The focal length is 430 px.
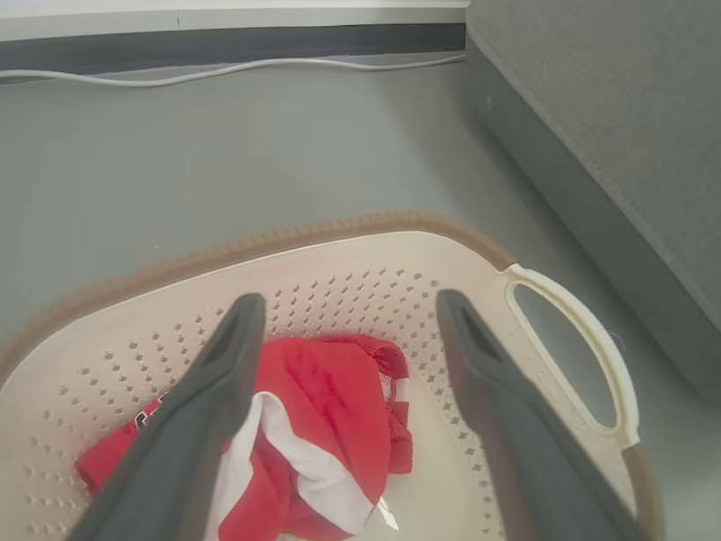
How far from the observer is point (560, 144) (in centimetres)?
42.3

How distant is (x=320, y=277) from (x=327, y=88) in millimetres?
409

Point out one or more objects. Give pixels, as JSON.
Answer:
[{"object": "white cable", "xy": [102, 81]}]

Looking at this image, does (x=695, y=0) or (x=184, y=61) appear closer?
(x=695, y=0)

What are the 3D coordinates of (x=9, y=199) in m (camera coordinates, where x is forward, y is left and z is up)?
(0.395, 0.333, 0.067)

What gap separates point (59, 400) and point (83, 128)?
0.354 m

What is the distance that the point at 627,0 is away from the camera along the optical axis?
1.122 feet

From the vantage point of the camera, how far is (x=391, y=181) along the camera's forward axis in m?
0.538

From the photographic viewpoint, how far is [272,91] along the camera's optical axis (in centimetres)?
56.9

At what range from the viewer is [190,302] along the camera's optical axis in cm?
24.7

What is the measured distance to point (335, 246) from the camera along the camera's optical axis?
0.876 feet

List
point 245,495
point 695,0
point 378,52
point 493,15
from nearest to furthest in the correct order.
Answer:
point 245,495, point 695,0, point 493,15, point 378,52

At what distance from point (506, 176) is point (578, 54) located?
217 mm

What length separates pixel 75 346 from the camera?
21.6 cm

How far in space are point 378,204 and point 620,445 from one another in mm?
356

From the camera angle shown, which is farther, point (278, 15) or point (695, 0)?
point (278, 15)

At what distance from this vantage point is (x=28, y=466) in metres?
0.202

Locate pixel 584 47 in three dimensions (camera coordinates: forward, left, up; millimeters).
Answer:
(381, -204, 203)
